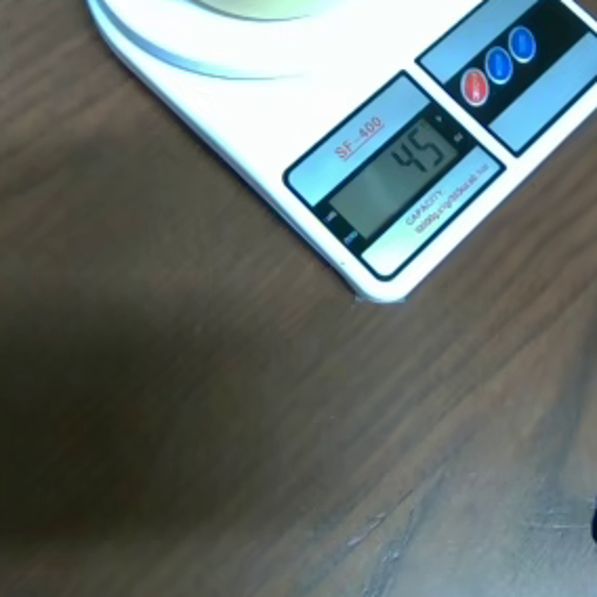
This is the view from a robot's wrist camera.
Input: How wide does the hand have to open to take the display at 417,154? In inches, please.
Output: 0.8 inches
